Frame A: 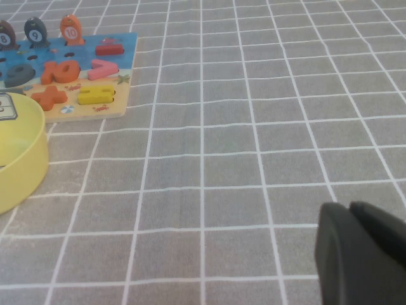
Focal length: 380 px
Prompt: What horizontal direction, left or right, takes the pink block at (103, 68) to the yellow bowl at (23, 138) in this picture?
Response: left

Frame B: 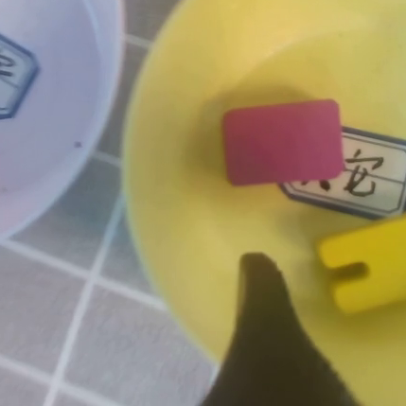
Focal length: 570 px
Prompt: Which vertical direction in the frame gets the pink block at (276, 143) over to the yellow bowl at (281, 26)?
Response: up

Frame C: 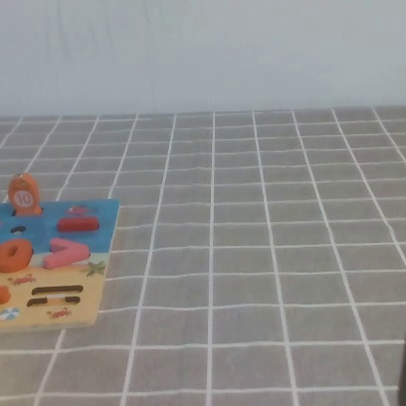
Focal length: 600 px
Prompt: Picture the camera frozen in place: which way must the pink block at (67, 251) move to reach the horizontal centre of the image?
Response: right

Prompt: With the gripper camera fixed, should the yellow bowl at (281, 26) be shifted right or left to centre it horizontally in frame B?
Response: left

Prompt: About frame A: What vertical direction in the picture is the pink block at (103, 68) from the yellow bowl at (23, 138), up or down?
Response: up

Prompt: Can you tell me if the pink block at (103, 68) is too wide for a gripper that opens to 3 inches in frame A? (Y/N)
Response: N

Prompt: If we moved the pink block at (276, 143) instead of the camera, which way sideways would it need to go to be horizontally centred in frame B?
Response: left

